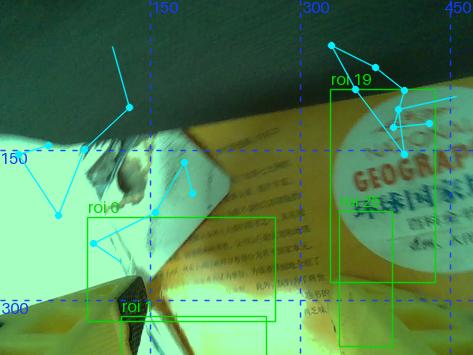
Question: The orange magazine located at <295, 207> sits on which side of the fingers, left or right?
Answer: right

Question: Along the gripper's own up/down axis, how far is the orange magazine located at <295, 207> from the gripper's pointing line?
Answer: up by 2.1 cm

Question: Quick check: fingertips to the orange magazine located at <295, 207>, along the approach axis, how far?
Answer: 1.6 cm

